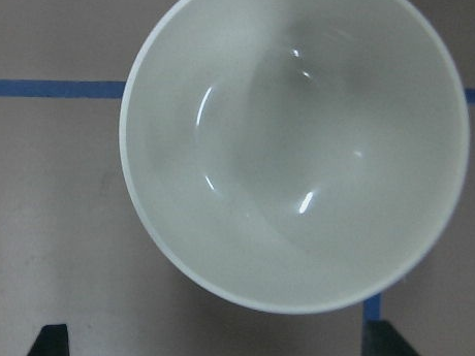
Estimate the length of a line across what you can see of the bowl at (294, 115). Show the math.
Actual size ≈ 16.0 cm
Edge pixels: (119, 136), (468, 136)
Size in pixels = 468 - 119 = 349 px
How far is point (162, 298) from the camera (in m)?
0.282
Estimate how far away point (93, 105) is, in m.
0.277
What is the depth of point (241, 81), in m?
0.267
